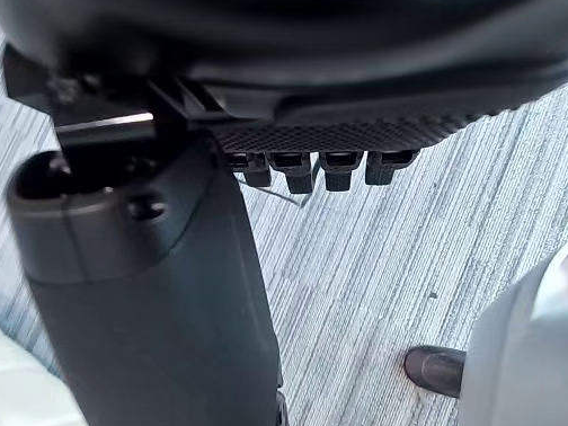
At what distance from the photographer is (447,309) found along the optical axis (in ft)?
1.732

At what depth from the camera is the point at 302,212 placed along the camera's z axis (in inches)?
26.02

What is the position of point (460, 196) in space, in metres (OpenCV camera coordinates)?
(0.302, -0.027, 0.568)

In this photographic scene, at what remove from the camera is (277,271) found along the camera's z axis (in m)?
0.647

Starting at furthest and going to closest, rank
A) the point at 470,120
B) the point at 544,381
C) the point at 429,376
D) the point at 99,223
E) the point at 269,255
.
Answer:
1. the point at 269,255
2. the point at 429,376
3. the point at 544,381
4. the point at 470,120
5. the point at 99,223

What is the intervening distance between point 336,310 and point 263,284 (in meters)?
0.542

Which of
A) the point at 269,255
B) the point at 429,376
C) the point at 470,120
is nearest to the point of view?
the point at 470,120

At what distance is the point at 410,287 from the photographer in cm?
55.6

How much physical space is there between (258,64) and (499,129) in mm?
659

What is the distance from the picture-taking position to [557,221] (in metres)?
0.509

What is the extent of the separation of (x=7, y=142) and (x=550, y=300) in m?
1.363

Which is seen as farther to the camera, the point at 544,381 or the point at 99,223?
the point at 544,381

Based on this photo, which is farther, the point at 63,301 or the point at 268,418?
the point at 268,418

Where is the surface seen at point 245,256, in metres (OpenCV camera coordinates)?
(-0.007, 0.009, 0.066)

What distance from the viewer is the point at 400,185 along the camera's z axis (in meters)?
0.608

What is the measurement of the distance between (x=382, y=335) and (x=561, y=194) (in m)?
0.363

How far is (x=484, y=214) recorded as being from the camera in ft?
1.797

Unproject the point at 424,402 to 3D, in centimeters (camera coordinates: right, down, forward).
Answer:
(22.1, 29.9, 50.5)

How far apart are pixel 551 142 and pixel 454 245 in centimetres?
22.9

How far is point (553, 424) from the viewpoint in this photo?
0.161m

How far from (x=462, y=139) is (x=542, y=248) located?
22.2cm

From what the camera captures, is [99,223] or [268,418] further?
[268,418]

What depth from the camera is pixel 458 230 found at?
0.555 meters
